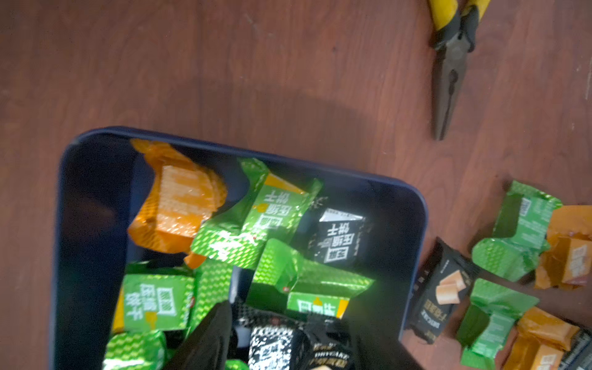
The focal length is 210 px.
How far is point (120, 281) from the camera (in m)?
0.147
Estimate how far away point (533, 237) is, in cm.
18.7
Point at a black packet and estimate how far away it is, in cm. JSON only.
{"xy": [428, 319], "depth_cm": 18.2}
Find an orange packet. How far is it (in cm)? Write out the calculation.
Location: (188, 191)
Opposite edges: (150, 249), (183, 155)
Apparent size = sqrt((183 - 150)^2 + (249 - 155)^2) = 100 px
Real size: about 6.2 cm
Distance = focal length * real size / apparent size = 210 * 6.2 / 100 = 13.0 cm
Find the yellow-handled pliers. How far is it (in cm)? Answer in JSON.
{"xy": [455, 26], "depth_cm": 15.6}
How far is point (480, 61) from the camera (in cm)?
17.7
